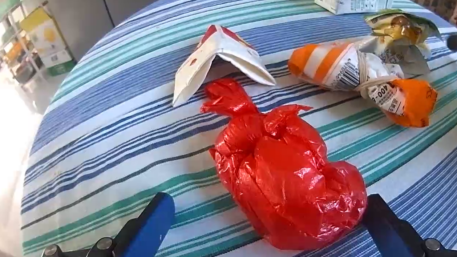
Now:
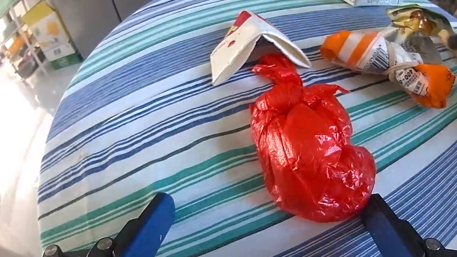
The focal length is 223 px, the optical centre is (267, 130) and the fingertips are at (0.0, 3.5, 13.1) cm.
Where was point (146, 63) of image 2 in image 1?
[120, 80]
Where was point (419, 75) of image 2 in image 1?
[395, 92]
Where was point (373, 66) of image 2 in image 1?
[341, 83]
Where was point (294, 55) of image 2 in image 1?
[256, 74]
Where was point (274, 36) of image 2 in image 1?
[230, 54]
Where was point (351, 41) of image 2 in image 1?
[315, 56]
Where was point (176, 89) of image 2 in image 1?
[140, 110]
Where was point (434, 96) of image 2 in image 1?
[411, 116]
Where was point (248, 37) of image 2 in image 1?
[206, 55]
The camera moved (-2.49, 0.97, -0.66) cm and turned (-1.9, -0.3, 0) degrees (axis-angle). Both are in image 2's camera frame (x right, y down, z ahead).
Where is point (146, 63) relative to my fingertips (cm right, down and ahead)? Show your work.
In image 1: (120, 80)
Lens distortion: too large to triangulate
Estimated depth ≈ 16.7 cm
Right of the camera ≈ -10.5 cm
Down from the camera ≈ -5.8 cm
From the fingertips = (right, down, depth) − fingertips = (-10.5, -5.8, 16.7) − (0.0, 3.5, 13.1) = (-10.5, -9.3, 3.6) cm
Would closing now pinch that exact spot? no
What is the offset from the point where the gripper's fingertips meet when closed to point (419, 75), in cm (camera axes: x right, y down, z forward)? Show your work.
In image 1: (395, 92)
Lens distortion: too large to triangulate
Estimated depth ≈ 12.1 cm
Right of the camera ≈ 10.2 cm
Down from the camera ≈ -3.7 cm
From the fingertips = (right, down, depth) − fingertips = (10.2, -3.7, 12.1) − (0.0, 3.5, 13.1) = (10.2, -7.2, -1.0) cm
Would closing now pinch that exact spot? no
